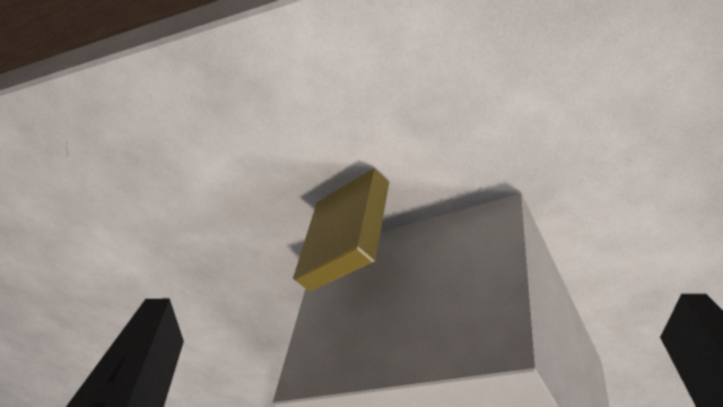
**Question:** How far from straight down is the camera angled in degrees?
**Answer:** 44 degrees

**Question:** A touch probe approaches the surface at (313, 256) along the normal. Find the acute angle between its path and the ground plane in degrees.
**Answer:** 0 degrees

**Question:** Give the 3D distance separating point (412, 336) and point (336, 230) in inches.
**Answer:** 2.2 inches

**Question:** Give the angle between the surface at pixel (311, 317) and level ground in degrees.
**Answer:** 90 degrees

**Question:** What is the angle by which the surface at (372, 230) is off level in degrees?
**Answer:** 90 degrees

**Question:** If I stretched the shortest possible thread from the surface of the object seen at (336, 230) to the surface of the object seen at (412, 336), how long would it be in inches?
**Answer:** 0.8 inches

